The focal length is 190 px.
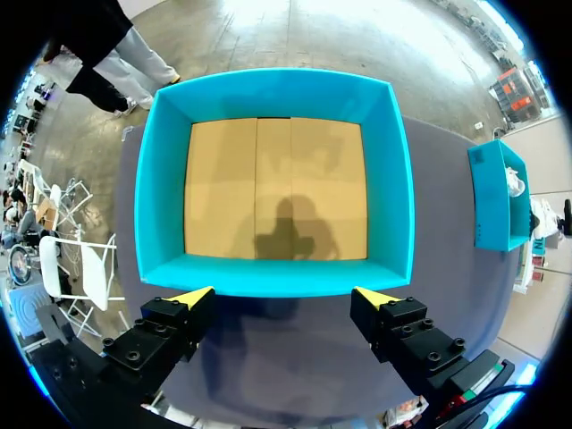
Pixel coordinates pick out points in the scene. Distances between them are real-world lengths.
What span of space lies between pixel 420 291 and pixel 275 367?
38.9 centimetres

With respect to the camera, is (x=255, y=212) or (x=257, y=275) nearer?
(x=257, y=275)

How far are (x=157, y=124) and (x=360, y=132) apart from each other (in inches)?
14.78

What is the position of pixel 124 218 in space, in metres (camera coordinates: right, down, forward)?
(-0.388, -0.001, 0.339)

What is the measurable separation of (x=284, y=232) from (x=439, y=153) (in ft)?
1.47

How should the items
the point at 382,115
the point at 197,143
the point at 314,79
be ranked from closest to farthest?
the point at 314,79
the point at 382,115
the point at 197,143

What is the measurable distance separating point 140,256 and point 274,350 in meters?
0.33

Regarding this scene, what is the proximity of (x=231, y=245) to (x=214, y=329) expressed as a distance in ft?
0.66

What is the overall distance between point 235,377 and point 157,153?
1.707ft

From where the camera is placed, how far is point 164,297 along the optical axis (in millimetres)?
339

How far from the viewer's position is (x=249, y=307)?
0.34 metres

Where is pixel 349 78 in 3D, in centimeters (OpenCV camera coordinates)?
(9.5, -20.5, 20.7)

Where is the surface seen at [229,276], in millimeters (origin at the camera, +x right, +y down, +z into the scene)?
(-75, 78, 243)

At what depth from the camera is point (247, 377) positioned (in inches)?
13.45

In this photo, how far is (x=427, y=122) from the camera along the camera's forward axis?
34.8 cm

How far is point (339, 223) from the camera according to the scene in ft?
1.11

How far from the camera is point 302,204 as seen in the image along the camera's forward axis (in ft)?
1.11

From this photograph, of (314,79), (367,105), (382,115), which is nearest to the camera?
(314,79)

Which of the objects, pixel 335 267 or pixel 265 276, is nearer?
pixel 265 276

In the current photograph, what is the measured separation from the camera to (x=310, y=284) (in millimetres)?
220

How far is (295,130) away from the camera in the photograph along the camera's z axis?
13.24 inches

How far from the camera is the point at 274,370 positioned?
34.2 centimetres

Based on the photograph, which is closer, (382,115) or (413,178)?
(382,115)
